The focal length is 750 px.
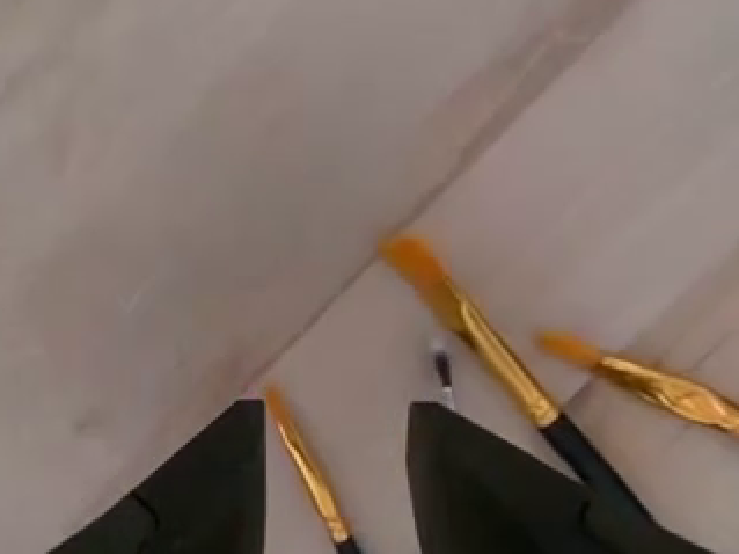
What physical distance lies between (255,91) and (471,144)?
0.129 ft

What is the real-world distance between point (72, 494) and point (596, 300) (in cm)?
10.5

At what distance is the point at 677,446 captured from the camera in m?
0.153

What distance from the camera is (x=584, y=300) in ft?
0.477

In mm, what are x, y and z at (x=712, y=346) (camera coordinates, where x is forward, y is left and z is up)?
(151, -64, -13)

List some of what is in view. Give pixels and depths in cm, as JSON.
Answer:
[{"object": "brush", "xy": [341, 529], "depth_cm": 14.4}]

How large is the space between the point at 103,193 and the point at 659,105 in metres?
0.100

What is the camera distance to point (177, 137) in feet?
0.423

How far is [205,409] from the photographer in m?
0.137

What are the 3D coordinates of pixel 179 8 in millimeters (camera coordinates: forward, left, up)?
(126, 32, 46)

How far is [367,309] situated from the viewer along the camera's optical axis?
139mm

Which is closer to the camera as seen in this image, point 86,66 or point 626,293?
point 86,66

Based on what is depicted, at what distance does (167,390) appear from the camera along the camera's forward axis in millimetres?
135

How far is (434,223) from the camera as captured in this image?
138mm

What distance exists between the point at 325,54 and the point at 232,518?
0.085 m

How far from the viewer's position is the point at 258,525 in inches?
3.65
